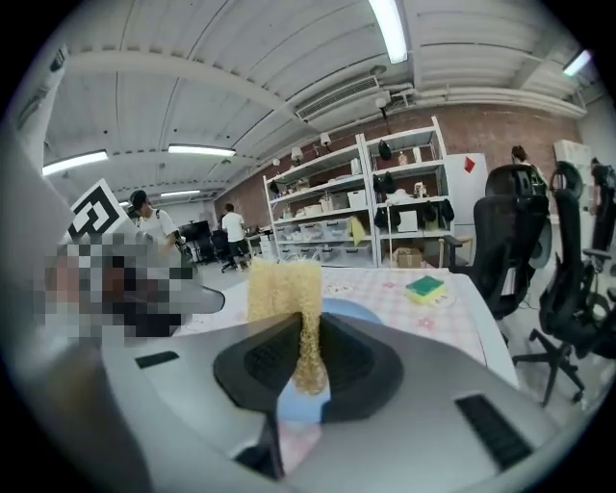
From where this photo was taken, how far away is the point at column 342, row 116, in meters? 1.84
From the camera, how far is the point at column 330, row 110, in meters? 1.68
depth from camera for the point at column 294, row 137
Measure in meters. 2.67
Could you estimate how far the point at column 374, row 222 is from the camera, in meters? 1.78
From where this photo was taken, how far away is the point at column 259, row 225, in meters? 4.06
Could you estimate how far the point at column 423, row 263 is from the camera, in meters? 1.51
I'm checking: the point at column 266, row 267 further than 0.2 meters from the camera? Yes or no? No.
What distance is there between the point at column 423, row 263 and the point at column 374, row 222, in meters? 0.79
